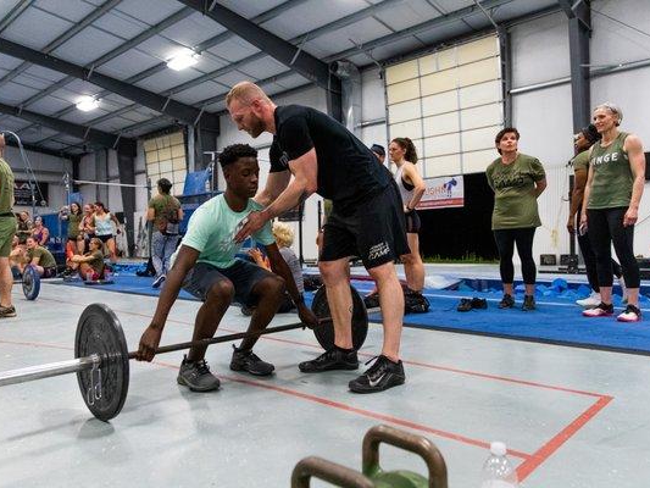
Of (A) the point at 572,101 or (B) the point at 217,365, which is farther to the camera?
(A) the point at 572,101

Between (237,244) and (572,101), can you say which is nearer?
(237,244)

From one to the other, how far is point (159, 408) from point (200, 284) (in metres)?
0.49

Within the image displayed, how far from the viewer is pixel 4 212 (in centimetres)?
345

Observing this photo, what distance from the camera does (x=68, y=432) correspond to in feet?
4.82

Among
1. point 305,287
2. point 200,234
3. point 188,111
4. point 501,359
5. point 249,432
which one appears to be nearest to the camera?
point 249,432

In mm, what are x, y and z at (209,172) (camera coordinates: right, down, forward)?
(-1824, -1123, 7771)

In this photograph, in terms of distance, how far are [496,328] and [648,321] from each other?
3.11 ft

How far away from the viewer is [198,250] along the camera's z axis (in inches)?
69.7

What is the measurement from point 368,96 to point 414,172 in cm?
796

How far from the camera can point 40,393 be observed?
73.1 inches

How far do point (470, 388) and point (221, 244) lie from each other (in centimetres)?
110

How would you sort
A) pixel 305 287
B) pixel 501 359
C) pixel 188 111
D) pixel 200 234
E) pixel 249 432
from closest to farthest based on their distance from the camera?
1. pixel 249 432
2. pixel 200 234
3. pixel 501 359
4. pixel 305 287
5. pixel 188 111

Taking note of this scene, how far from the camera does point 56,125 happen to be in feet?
50.8

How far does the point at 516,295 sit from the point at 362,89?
7445mm

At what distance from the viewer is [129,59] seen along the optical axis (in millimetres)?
11089

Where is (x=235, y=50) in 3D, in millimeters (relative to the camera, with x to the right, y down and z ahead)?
(-1886, -4089, 10466)

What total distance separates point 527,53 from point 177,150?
10264 mm

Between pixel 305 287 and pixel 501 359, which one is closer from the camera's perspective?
pixel 501 359

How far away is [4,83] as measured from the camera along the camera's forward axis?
1310 cm

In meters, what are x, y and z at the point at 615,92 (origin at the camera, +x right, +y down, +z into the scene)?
(4.57, -2.39, 7.97)

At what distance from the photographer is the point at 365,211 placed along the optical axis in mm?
1947

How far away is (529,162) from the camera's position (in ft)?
11.6
